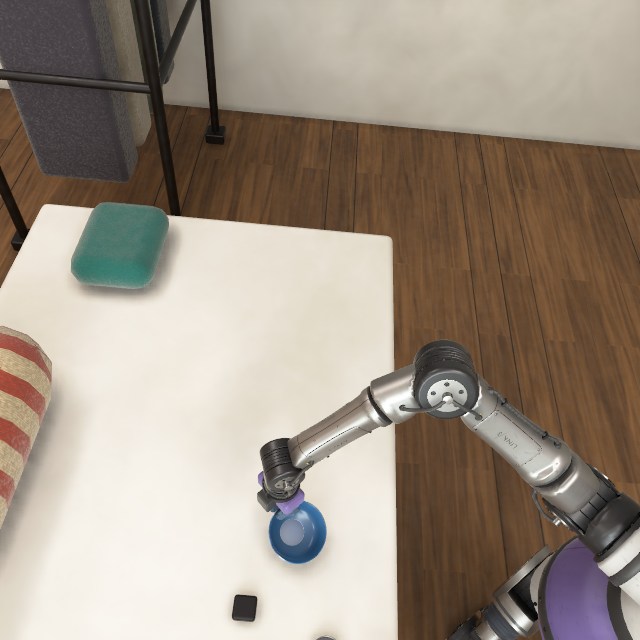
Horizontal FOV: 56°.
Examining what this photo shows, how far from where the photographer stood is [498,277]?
9.256 feet

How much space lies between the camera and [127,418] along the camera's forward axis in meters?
1.399

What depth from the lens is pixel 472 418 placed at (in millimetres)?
922

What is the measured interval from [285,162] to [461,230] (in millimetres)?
995

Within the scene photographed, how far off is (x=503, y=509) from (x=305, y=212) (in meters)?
1.644

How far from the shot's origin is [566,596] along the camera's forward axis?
3.622 ft

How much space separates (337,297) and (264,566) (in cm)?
73.0

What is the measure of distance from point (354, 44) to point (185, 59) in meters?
0.909

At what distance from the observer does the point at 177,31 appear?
7.533ft

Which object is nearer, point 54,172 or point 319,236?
point 319,236

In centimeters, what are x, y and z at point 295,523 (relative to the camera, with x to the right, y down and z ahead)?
(-5.0, 41.9, 124.7)

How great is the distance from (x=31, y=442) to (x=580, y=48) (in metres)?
3.101

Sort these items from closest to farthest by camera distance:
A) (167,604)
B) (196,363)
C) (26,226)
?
(167,604)
(196,363)
(26,226)

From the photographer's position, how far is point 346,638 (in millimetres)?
1151

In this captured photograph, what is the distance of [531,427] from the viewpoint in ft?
3.092

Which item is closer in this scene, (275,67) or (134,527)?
(134,527)

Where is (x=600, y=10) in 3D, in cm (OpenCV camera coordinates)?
(135.0, -149.0, 291.9)

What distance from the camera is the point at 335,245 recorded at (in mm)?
1785

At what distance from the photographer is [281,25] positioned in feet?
10.088

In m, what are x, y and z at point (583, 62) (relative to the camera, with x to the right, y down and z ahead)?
(1.359, -1.328, 3.127)

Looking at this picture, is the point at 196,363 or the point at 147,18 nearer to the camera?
the point at 196,363

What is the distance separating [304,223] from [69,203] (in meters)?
1.139

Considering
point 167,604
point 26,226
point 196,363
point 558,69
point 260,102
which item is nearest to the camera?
point 167,604
